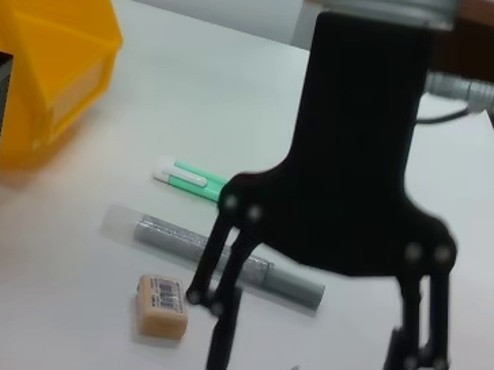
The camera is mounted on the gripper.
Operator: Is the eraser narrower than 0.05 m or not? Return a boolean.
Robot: True
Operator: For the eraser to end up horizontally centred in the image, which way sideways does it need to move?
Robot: Right
